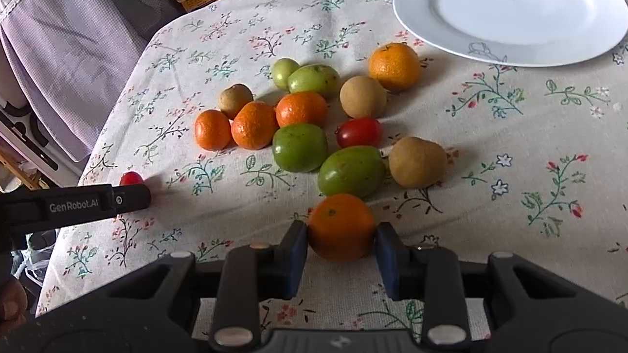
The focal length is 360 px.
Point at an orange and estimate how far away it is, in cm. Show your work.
Pixel: (343, 225)
Endpoints: (340, 193), (343, 261)
Size in the image = sqrt((343 - 340)**2 + (261 - 193)**2) = 68 px
Actual size ~ 2.8 cm
Distance = focal length * actual size / size in the image = 360 * 2.8 / 68 = 14.8 cm
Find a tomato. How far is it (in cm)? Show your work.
Pixel: (364, 131)
Endpoints: (335, 133), (382, 131)
Size in the image = sqrt((382 - 335)**2 + (133 - 131)**2) = 47 px
Actual size ~ 2.7 cm
Distance = focal length * actual size / size in the image = 360 * 2.7 / 47 = 20.7 cm
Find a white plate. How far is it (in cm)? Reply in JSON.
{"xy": [515, 5], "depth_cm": 25.9}
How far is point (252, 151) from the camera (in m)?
0.238
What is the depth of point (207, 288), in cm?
8.9
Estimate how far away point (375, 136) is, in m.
0.205
